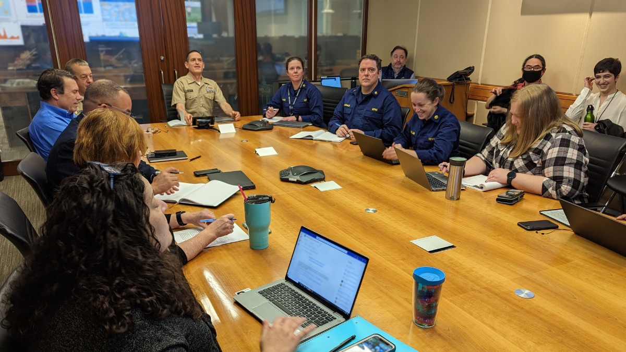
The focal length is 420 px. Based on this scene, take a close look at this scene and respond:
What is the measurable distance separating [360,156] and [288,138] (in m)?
0.79

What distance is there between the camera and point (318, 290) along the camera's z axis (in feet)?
4.09

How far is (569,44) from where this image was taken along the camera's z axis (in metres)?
4.52

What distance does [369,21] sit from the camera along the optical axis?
6.98 m

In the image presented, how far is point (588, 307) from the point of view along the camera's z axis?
50.9 inches

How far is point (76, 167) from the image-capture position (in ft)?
7.16

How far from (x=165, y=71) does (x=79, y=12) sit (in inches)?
45.7

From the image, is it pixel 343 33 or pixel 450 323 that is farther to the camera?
pixel 343 33

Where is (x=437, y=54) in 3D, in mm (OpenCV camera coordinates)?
(1803, -1761, 6105)

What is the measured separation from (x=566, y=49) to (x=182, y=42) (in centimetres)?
461

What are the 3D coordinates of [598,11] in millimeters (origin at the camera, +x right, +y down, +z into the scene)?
(2862, -1650, 4230)

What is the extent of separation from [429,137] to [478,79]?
3009 millimetres

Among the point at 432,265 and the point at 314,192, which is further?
the point at 314,192

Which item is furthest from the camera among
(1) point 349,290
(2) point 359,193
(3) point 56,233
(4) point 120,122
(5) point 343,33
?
(5) point 343,33

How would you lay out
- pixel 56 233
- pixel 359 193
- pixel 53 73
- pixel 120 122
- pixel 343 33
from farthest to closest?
pixel 343 33, pixel 53 73, pixel 359 193, pixel 120 122, pixel 56 233

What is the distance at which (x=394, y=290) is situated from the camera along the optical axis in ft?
4.53

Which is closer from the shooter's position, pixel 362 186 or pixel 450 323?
pixel 450 323

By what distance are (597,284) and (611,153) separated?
4.33 feet

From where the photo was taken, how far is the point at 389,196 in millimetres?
2230

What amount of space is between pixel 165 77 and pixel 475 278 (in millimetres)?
5162

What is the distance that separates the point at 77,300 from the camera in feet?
2.69

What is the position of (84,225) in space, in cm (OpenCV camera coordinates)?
(-46, 10, 85)

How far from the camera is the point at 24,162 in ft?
7.10
